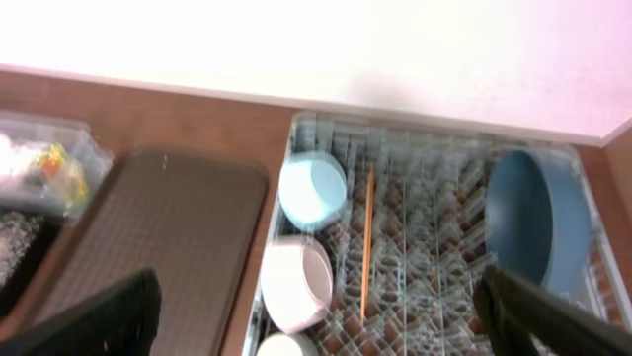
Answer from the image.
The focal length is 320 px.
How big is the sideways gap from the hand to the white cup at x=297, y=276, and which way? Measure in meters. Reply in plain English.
Approximately 0.021 m left.
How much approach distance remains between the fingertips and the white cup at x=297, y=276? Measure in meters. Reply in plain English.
I'd say 0.244 m.
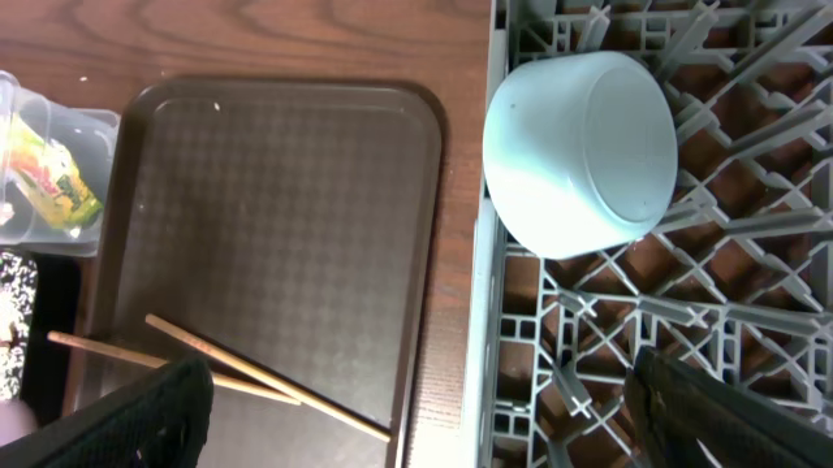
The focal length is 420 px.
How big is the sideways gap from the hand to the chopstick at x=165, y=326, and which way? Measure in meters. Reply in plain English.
Approximately 0.220 m left.
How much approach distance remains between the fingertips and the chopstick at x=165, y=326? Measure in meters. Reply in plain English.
I'd say 0.230 m.
